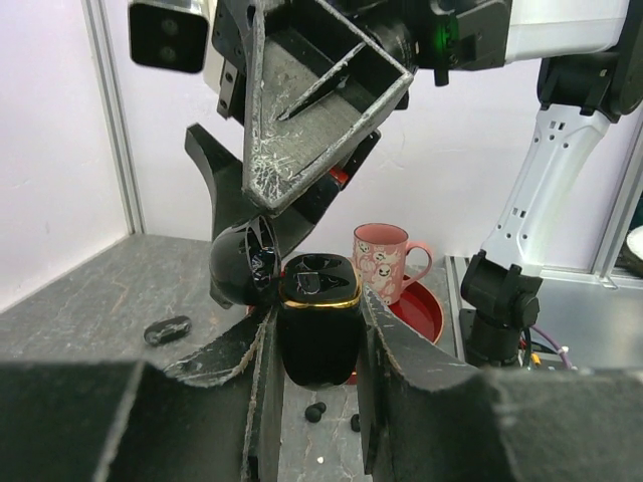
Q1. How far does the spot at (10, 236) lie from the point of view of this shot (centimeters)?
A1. 65.7 cm.

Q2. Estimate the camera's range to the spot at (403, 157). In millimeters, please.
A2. 765 mm.

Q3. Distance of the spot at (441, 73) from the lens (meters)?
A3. 0.269 m.

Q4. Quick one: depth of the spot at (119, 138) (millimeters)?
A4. 856 mm.

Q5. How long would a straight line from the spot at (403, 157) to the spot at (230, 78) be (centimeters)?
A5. 58.2 cm.

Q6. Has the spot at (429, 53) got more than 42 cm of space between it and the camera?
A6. No.

